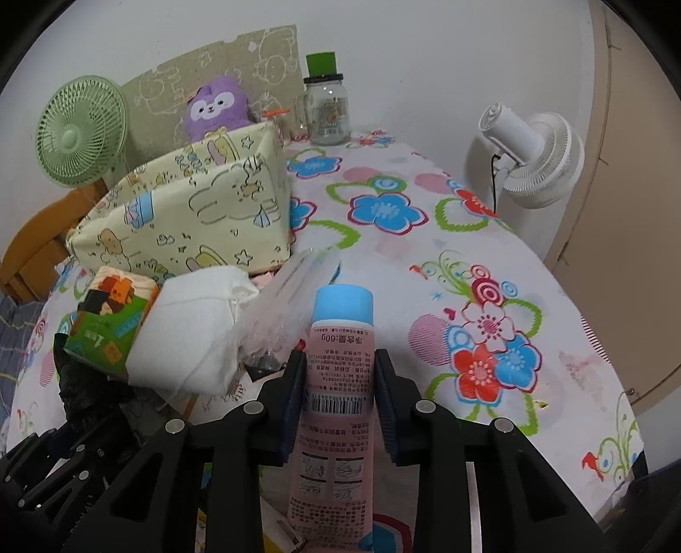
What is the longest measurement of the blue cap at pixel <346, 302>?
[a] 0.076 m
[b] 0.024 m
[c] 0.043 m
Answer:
[b]
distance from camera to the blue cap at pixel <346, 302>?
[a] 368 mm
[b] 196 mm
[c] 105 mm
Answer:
[c]
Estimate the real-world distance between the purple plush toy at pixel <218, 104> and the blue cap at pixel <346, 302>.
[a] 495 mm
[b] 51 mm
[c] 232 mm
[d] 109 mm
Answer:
[a]
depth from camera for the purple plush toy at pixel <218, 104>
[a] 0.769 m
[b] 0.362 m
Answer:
[b]
